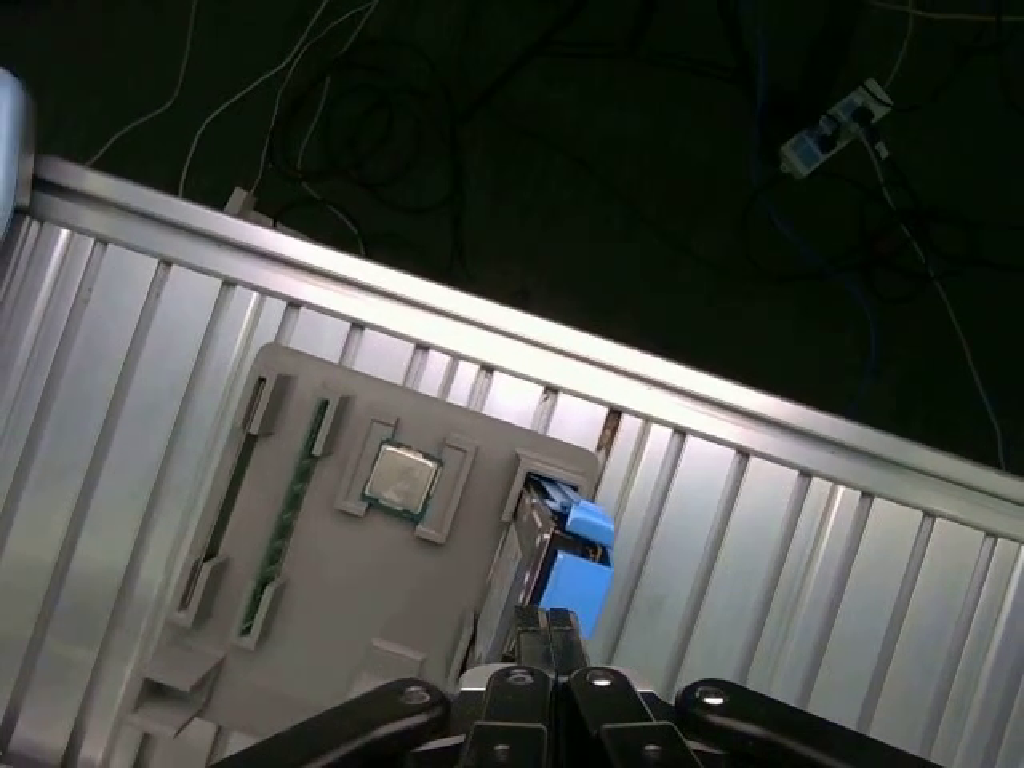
### How wide is the processor chip seen at (x=402, y=477) from the gripper's point of view?
34 mm.

### Identify the one closer to the camera: the disk seen at (x=575, y=560) or the memory stick seen at (x=280, y=536).
The disk.

### From the camera, how far is the processor chip seen at (x=402, y=477)?
351 mm.

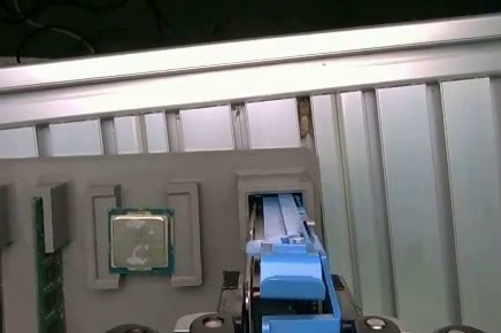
### How wide is the square processor chip seen at (x=139, y=241) from the gripper's point of view?
36 mm.

### From the camera, how far is the square processor chip seen at (x=139, y=241)?
258 mm.

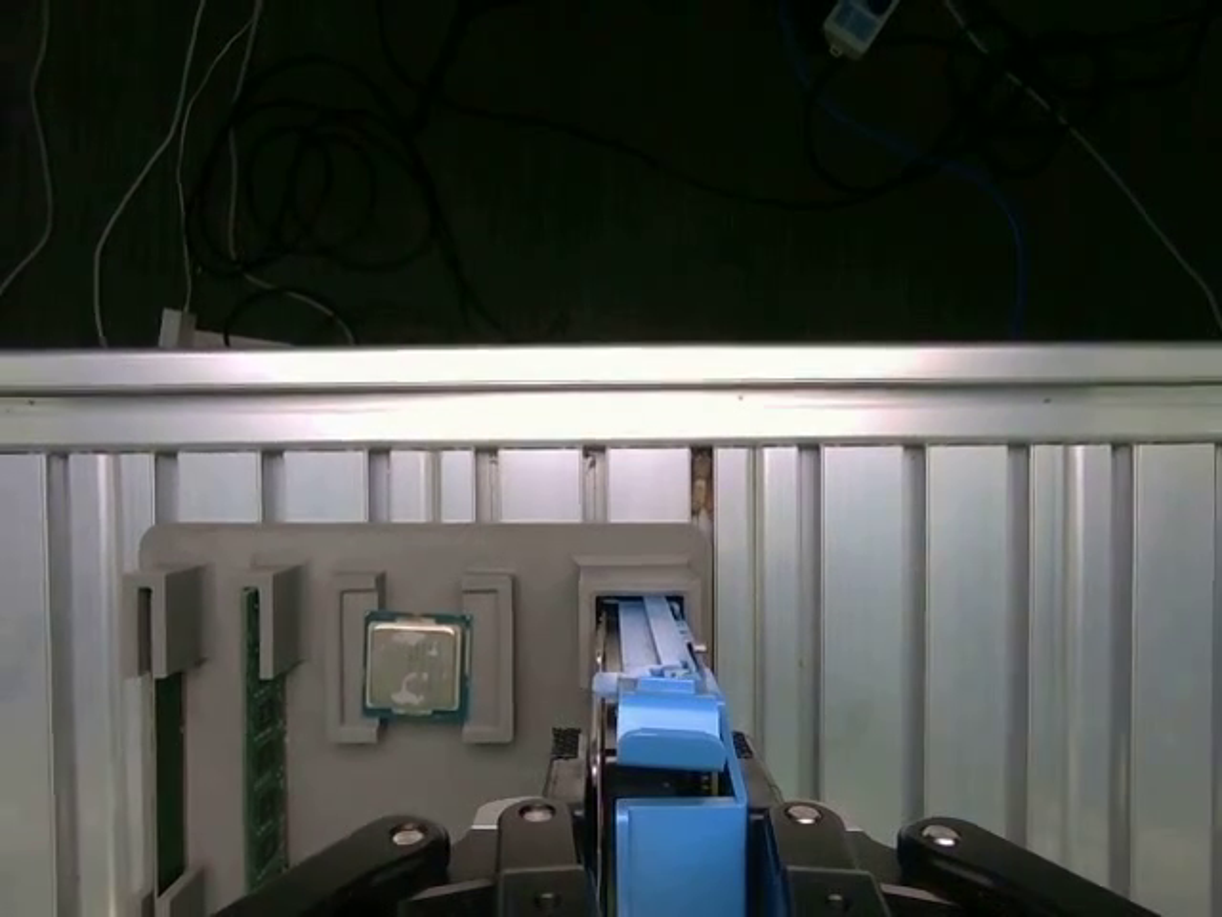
### How wide is the processor seen at (x=415, y=669) from the gripper's point of view?
36 mm.

### From the camera, how far is the grey tray seen at (x=537, y=554)?
273 mm.

